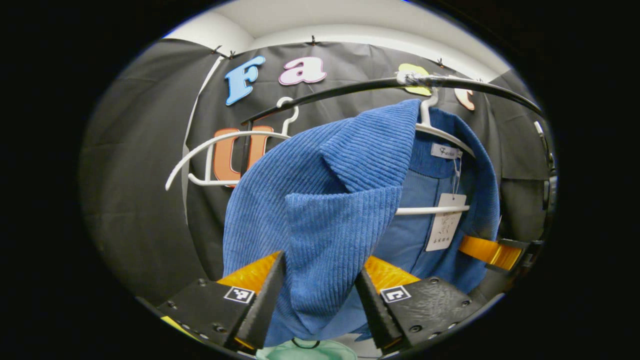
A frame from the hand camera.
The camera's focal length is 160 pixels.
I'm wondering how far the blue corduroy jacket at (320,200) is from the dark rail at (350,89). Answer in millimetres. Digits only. 175
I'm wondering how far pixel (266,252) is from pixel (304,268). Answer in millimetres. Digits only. 37
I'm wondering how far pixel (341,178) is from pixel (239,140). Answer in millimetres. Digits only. 624
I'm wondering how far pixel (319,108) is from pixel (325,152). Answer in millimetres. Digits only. 524
